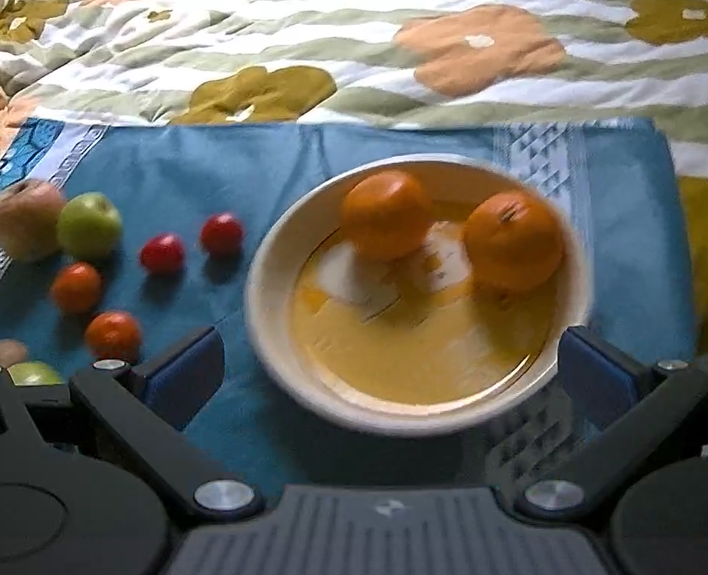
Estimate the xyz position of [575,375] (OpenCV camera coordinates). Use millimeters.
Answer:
(51, 22, 123)

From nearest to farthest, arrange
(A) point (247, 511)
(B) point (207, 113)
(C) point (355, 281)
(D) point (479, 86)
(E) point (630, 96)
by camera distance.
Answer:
(A) point (247, 511) < (C) point (355, 281) < (E) point (630, 96) < (D) point (479, 86) < (B) point (207, 113)

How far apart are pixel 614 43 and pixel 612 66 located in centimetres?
7.7

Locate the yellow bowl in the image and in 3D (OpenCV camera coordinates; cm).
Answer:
[305,385], at (-2.6, 5.3, 29.8)

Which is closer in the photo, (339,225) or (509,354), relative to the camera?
(509,354)

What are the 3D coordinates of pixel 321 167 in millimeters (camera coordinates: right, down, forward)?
(-27, -95, 443)

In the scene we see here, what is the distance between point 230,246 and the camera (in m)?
0.391

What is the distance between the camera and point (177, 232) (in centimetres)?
42.5

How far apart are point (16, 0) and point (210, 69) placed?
2.663ft

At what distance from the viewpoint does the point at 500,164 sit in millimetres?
420

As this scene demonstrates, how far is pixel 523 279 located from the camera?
312 millimetres

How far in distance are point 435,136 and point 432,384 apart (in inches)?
8.97

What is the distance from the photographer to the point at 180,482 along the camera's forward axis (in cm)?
6.6

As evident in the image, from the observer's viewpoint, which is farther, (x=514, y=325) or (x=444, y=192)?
(x=444, y=192)

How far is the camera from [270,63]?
2.962 ft

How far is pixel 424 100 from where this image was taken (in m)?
0.802

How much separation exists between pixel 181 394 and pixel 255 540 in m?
0.061

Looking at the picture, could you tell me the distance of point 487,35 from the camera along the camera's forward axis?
2.842 ft
